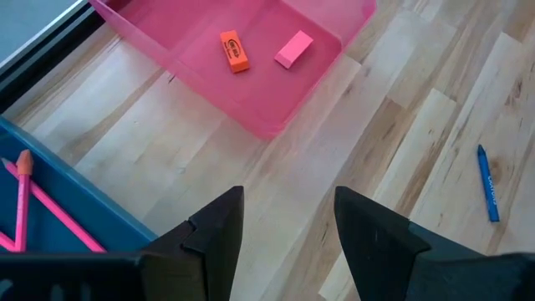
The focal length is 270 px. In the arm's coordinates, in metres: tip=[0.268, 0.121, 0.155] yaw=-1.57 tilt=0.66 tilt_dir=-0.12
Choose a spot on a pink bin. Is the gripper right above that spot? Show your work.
Pink bin: at (173, 28)
Going straight down, the gripper lands at: (264, 223)
Gap right in the image ≈ -0.111 m
Gap up in the image ≈ 0.225 m
Image right, in the arm's axes = (cos(yaw), sin(yaw)) = (cos(-1.57), sin(-1.57)) = (0.001, -1.000)
Image up, in the arm's axes = (-sin(yaw), cos(yaw)) = (1.000, 0.001)
Move = gap right × image right + gap up × image up = -0.111 × (0.001, -1.000) + 0.225 × (1.000, 0.001) = (0.225, 0.111) m
New position = tip + move = (0.268, 0.121) + (0.225, 0.111) = (0.493, 0.232) m
Length of the move = √(0.225² + 0.111²) = 0.251 m
Lined up (within 0.02 m)? 0.251 ≥ 0.02, so no
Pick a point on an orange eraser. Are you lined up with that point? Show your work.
Orange eraser: at (236, 57)
Going straight down, the gripper lands at: (264, 223)
Gap right in the image ≈ -0.034 m
Gap up in the image ≈ 0.184 m
Image right, in the arm's axes = (cos(yaw), sin(yaw)) = (cos(-1.57), sin(-1.57)) = (0.001, -1.000)
Image up, in the arm's axes = (-sin(yaw), cos(yaw)) = (1.000, 0.001)
Move = gap right × image right + gap up × image up = -0.034 × (0.001, -1.000) + 0.184 × (1.000, 0.001) = (0.184, 0.034) m
New position = tip + move = (0.268, 0.121) + (0.184, 0.034) = (0.452, 0.155) m
Length of the move = √(0.184² + 0.034²) = 0.187 m
Lined up (within 0.02 m)? 0.187 ≥ 0.02, so no
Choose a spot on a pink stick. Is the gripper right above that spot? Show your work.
Pink stick: at (69, 222)
Going straight down, the gripper lands at: (264, 223)
Gap right in the image ≈ -0.181 m
Gap up in the image ≈ -0.001 m
Image right, in the arm's axes = (cos(yaw), sin(yaw)) = (cos(-1.57), sin(-1.57)) = (0.001, -1.000)
Image up, in the arm's axes = (-sin(yaw), cos(yaw)) = (1.000, 0.001)
Move = gap right × image right + gap up × image up = -0.181 × (0.001, -1.000) + (-0.001) × (1.000, 0.001) = (-0.001, 0.181) m
New position = tip + move = (0.268, 0.121) + (-0.001, 0.181) = (0.267, 0.302) m
Length of the move = √((-0.001)² + 0.181²) = 0.181 m
Lined up (within 0.02 m)? 0.181 ≥ 0.02, so no
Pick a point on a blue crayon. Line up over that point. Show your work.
Blue crayon: at (481, 155)
Going straight down, the gripper lands at: (264, 223)
Gap right in the image ≈ 0.256 m
Gap up in the image ≈ 0.077 m
Image right, in the arm's axes = (cos(yaw), sin(yaw)) = (cos(-1.57), sin(-1.57)) = (0.001, -1.000)
Image up, in the arm's axes = (-sin(yaw), cos(yaw)) = (1.000, 0.001)
Move = gap right × image right + gap up × image up = 0.256 × (0.001, -1.000) + 0.077 × (1.000, 0.001) = (0.077, -0.256) m
New position = tip + move = (0.268, 0.121) + (0.077, -0.256) = (0.345, -0.135) m
Length of the move = √(0.077² + (-0.256)²) = 0.267 m
Lined up before the move (within 0.02 m)? 0.267 ≥ 0.02, so no
